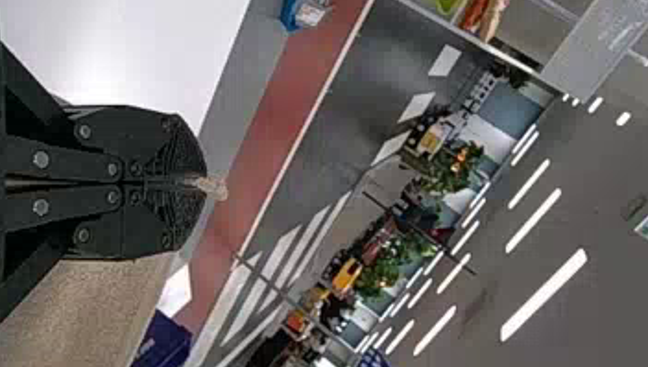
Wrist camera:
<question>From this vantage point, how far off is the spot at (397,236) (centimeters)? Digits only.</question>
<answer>1227.5</answer>
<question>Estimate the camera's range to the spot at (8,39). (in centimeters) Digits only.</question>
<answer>38.9</answer>
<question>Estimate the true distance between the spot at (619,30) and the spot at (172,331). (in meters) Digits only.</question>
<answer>2.639</answer>
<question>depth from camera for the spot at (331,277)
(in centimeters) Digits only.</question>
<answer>982.5</answer>
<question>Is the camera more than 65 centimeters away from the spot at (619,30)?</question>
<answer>Yes</answer>
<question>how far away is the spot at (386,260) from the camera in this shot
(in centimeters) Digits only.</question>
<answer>1163.2</answer>
